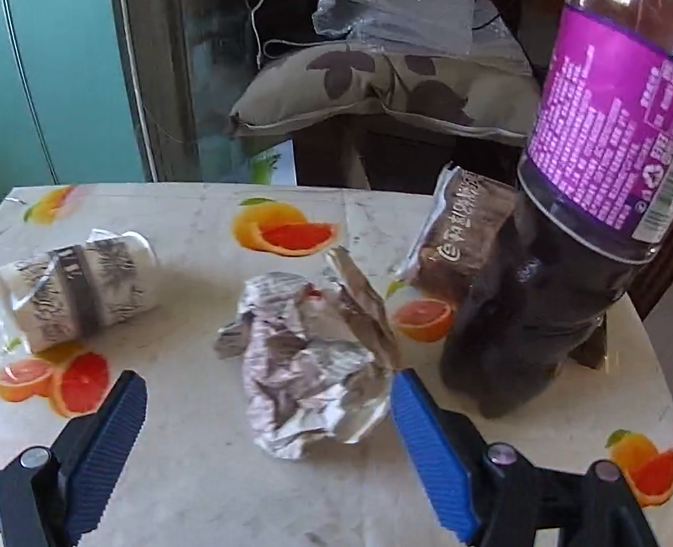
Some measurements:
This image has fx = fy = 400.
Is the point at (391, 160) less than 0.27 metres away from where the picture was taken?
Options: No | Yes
No
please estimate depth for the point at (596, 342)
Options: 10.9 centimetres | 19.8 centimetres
19.8 centimetres
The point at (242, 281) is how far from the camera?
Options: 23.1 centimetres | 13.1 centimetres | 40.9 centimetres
23.1 centimetres
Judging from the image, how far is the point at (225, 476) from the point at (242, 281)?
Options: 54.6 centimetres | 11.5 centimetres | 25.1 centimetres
11.5 centimetres
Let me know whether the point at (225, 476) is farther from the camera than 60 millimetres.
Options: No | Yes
Yes
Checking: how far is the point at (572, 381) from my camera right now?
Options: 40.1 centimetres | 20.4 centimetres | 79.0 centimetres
20.4 centimetres
